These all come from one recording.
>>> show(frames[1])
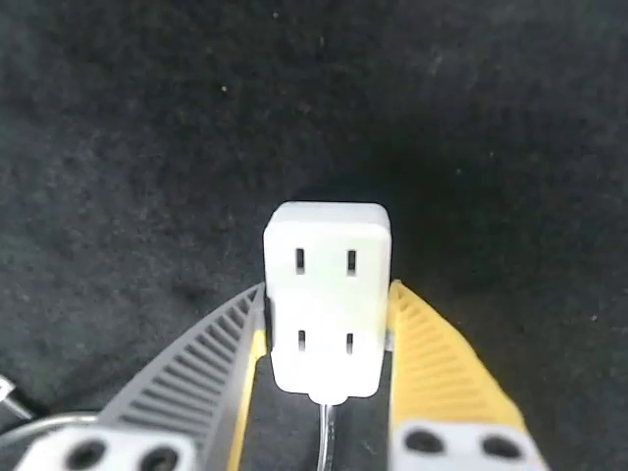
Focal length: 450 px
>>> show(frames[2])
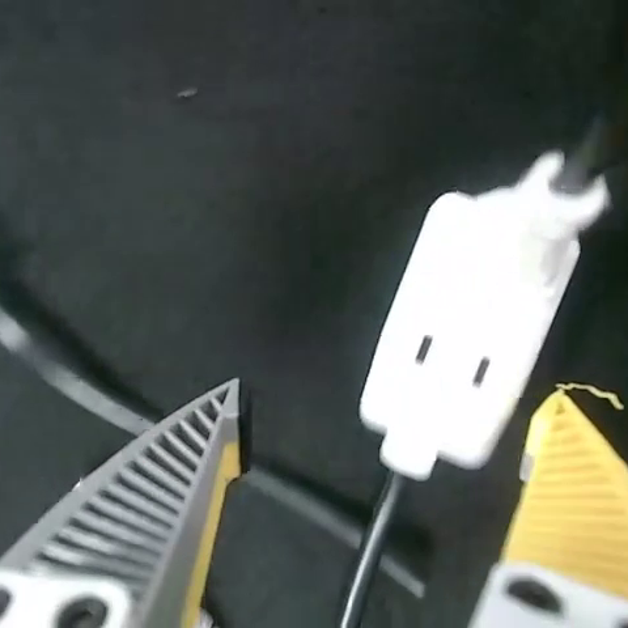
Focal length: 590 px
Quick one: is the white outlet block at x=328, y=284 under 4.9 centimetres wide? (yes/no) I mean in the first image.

yes

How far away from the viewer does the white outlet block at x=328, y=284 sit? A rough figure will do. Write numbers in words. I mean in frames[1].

eleven centimetres

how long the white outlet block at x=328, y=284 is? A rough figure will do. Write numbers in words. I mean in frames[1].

five centimetres

